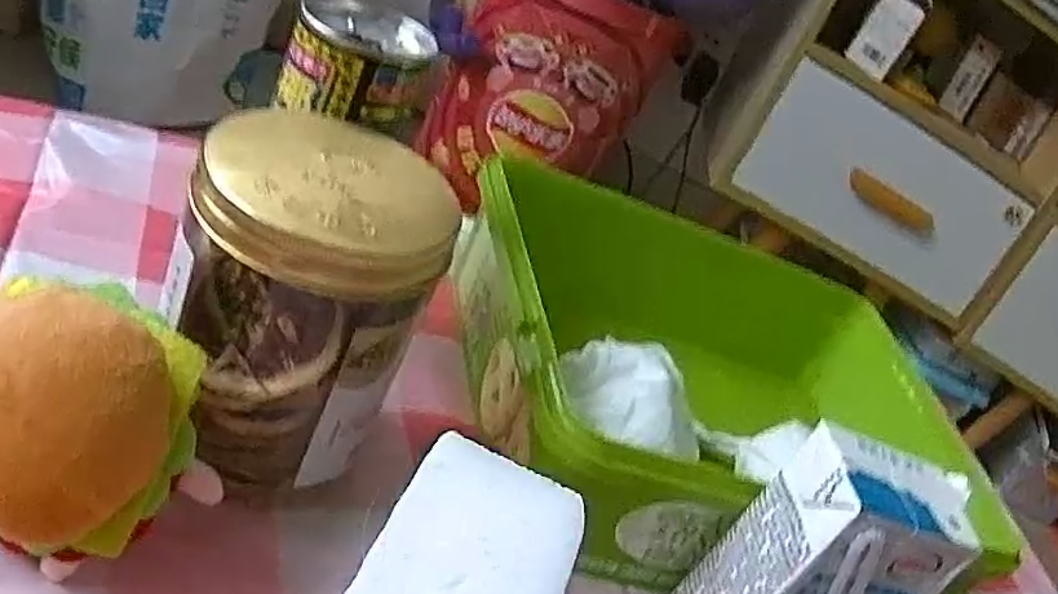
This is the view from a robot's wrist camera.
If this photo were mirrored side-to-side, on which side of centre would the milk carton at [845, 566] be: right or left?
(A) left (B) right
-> A
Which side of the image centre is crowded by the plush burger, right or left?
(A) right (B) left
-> B
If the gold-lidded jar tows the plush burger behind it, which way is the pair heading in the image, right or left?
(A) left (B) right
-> B
